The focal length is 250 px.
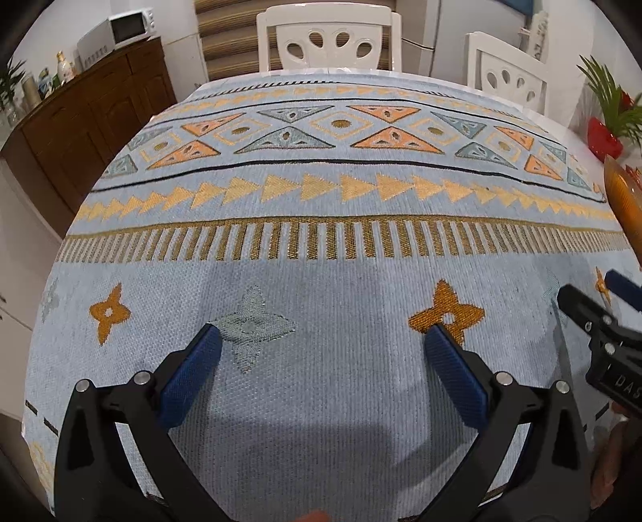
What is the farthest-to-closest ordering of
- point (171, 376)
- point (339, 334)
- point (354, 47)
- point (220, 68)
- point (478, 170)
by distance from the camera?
point (220, 68)
point (354, 47)
point (478, 170)
point (339, 334)
point (171, 376)

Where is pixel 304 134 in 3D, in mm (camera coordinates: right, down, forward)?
(-15, -111, 206)

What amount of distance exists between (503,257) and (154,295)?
218 millimetres

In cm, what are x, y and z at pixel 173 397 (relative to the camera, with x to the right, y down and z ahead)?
(-4.9, 4.6, 6.2)

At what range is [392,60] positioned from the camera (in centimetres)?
47.1

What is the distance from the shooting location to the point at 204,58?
3.829 feet

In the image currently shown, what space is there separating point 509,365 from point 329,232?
0.128 metres

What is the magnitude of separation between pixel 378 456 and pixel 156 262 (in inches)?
6.34

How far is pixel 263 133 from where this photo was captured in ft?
0.688

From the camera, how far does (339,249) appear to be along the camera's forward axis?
13.6 cm

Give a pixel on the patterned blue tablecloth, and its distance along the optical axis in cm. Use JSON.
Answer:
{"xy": [341, 281], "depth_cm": 12.6}

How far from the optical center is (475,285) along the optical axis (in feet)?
0.398

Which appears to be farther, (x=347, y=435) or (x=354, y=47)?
(x=354, y=47)

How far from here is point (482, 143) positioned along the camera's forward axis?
213mm

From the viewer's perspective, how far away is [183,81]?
125.1 centimetres

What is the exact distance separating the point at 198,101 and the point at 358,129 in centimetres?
25.0

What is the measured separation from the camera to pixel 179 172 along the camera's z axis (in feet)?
0.600

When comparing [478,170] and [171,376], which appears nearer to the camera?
[171,376]
